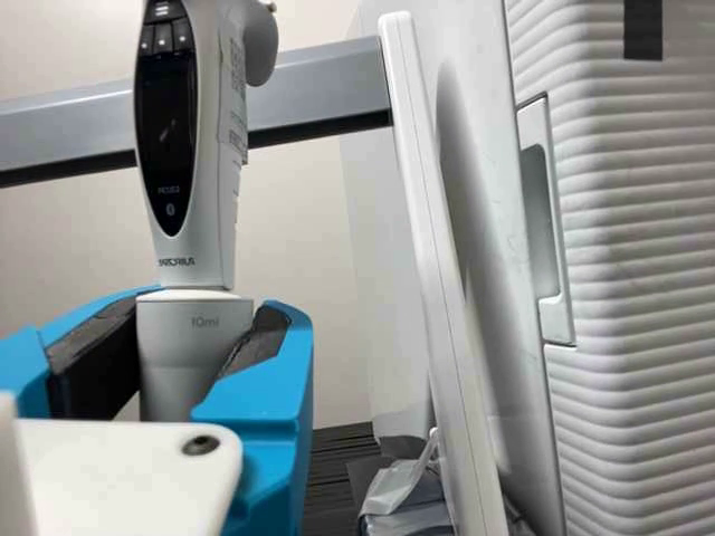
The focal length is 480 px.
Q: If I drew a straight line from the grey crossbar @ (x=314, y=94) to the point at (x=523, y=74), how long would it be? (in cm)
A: 11.3
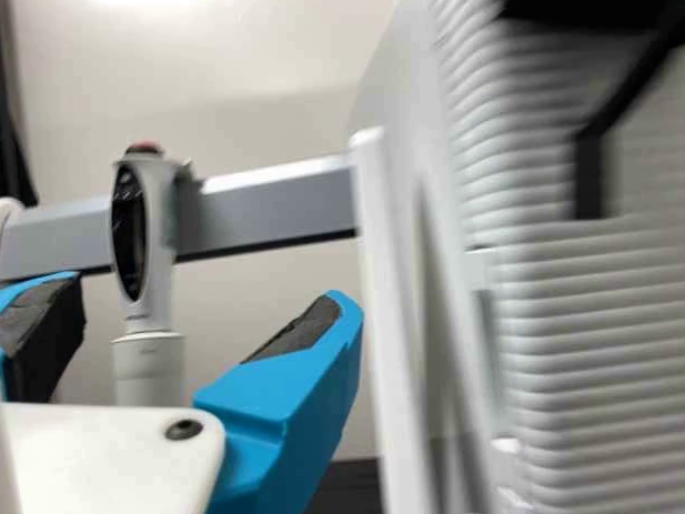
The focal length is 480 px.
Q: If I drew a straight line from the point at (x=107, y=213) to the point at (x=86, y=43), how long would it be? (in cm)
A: 91.6
